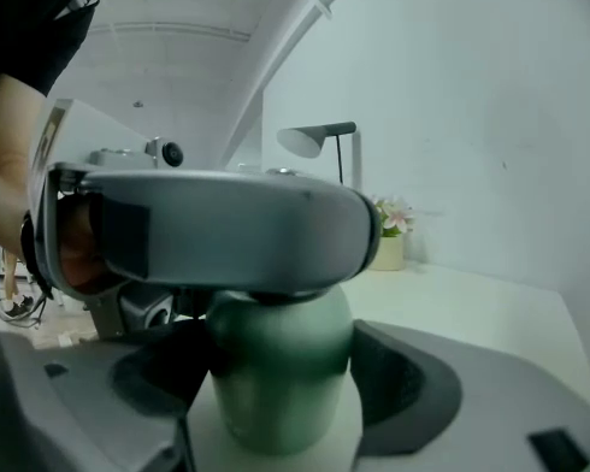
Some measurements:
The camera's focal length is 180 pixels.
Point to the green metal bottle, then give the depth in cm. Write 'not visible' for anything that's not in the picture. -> x=281, y=389, 6.1 cm
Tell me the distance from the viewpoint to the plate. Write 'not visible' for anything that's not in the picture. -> not visible
